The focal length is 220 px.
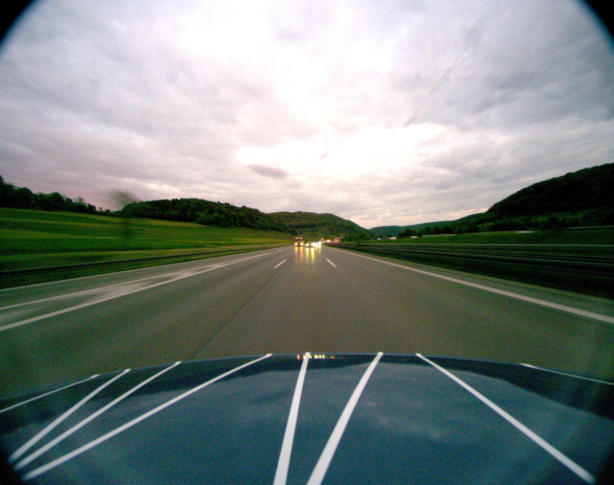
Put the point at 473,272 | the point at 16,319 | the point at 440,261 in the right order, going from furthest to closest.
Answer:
the point at 440,261, the point at 473,272, the point at 16,319

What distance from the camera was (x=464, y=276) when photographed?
887 centimetres

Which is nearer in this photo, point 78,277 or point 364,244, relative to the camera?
point 78,277

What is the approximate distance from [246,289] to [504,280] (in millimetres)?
9309

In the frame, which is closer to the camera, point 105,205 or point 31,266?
point 31,266

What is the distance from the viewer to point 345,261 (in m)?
17.4

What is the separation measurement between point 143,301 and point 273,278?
4.84m

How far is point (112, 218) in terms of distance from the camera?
104 feet

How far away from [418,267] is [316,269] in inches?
235

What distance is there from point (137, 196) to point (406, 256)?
40213mm

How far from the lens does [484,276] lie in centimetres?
852

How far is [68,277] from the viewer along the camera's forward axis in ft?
45.4

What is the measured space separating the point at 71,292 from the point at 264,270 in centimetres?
787

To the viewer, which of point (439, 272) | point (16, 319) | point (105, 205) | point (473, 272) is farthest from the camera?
point (105, 205)

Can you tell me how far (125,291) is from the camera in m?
8.06

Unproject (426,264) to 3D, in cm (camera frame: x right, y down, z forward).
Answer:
(694, 117, 1265)

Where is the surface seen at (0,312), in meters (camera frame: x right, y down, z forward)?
(-8.43, 1.86, 5.91)

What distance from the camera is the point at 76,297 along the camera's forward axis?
734 centimetres

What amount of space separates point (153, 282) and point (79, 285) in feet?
11.3

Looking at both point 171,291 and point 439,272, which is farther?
point 439,272

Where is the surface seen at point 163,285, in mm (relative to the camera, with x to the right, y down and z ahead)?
(-6084, 1690, 9040)

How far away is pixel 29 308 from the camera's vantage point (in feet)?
20.4

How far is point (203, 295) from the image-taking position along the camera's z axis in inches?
278
